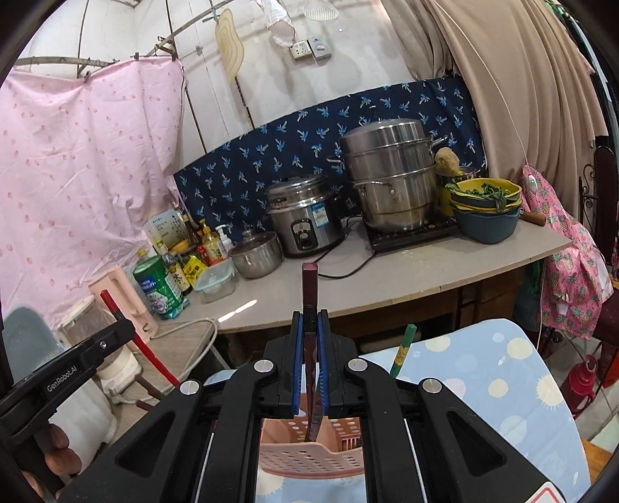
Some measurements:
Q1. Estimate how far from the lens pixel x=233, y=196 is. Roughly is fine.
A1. Close to 107 centimeters.

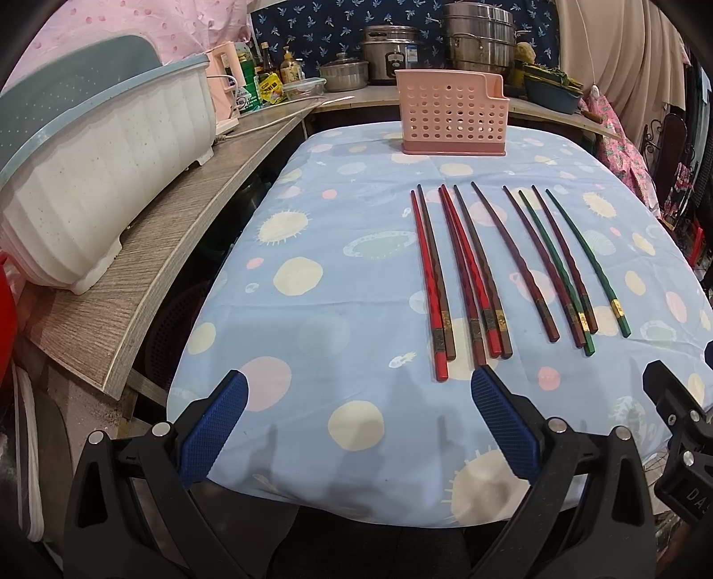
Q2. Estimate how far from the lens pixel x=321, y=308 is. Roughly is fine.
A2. Close to 23 centimeters.

